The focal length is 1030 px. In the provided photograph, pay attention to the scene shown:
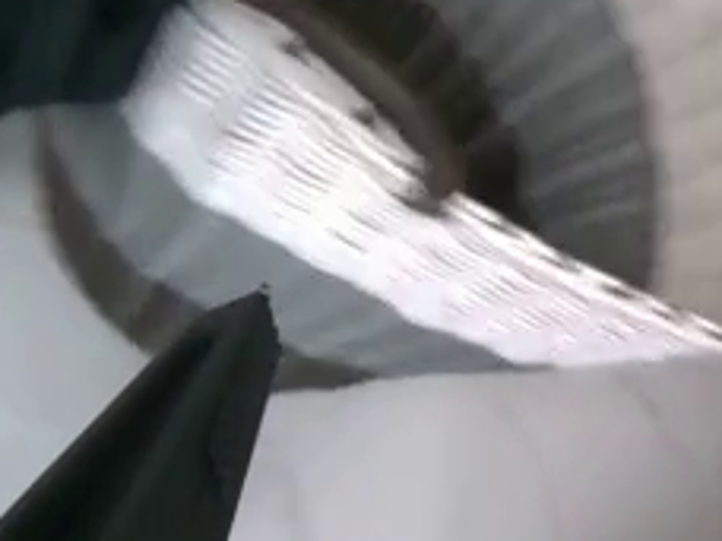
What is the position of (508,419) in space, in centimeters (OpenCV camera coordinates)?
(13.8, 13.9, 95.6)

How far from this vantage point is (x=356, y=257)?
535 millimetres

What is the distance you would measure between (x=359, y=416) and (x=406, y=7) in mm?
339

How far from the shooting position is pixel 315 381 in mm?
762

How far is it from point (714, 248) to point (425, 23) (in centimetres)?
31.3

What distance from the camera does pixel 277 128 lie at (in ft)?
1.534

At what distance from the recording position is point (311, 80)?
0.435 meters

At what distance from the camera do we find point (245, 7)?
42.8 cm

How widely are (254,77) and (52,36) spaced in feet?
0.257

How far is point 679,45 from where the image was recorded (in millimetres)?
669

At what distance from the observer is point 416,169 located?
17.77 inches

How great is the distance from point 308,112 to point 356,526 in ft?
1.650

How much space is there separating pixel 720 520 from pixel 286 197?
739 mm

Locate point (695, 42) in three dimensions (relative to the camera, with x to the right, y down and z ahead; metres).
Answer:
(0.219, -0.152, 0.658)

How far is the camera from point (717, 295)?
62.1 cm

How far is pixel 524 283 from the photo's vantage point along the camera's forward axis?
490 mm

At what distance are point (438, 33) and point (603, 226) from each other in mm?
211

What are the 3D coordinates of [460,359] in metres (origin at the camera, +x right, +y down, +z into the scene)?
(0.061, 0.053, 0.626)
